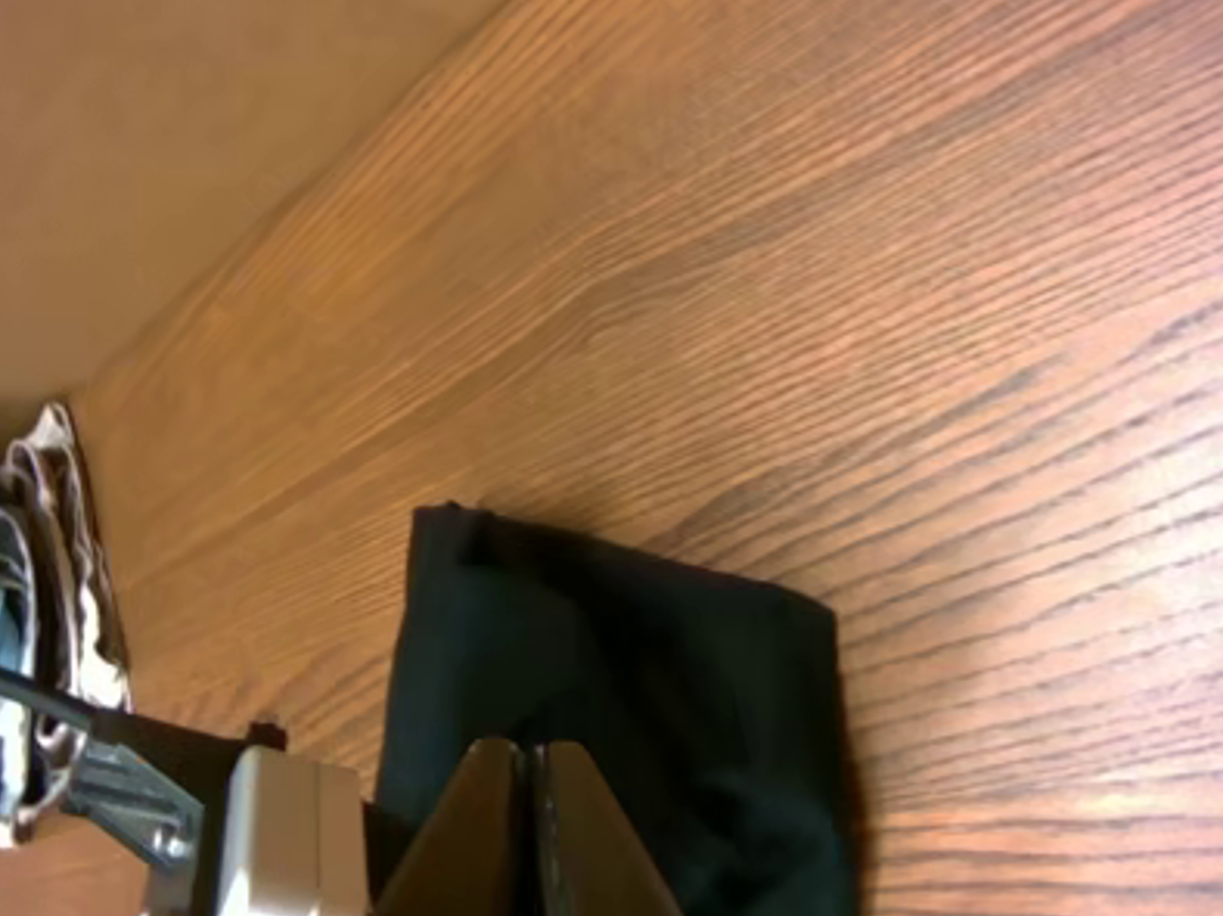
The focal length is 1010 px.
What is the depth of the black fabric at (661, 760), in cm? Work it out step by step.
Physical size: about 17.9 cm
Edges: (389, 691), (850, 808)
Size in pixels = sqrt((850 - 389)^2 + (808 - 691)^2) = 476 px
Distance from the camera = focal length * physical size / size in pixels = 1010 * 17.9 / 476 = 38.0 cm
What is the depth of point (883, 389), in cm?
34.3
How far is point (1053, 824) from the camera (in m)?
0.298
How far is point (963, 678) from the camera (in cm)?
31.9
